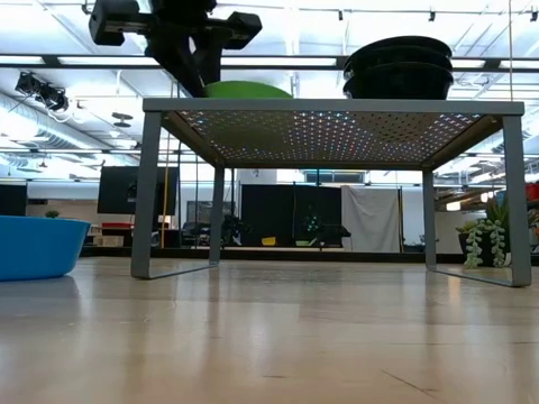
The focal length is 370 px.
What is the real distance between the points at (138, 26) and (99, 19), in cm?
4.1
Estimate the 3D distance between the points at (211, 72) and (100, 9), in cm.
11.8
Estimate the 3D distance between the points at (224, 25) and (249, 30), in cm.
3.7
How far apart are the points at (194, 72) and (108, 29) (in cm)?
8.5
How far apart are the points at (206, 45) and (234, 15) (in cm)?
5.2
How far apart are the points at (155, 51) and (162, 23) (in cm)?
3.6
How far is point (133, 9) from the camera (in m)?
0.336
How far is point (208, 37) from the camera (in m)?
0.404
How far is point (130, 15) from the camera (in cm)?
33.3
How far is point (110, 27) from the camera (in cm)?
34.8
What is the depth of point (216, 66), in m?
0.404
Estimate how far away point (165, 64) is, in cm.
39.9
